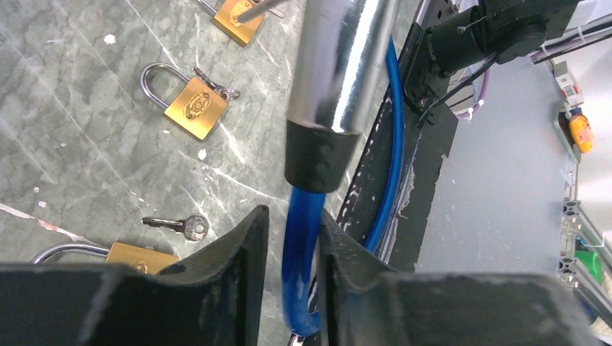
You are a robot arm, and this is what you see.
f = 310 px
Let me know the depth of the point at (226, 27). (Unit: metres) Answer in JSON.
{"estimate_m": 0.243}

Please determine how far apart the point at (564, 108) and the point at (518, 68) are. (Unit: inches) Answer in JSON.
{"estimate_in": 8.2}

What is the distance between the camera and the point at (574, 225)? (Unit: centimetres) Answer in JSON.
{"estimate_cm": 61.6}

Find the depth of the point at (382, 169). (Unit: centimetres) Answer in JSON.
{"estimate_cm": 33.3}

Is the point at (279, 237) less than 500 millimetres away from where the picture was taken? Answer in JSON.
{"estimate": true}

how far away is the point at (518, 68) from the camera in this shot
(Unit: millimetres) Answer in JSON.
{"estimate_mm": 567}

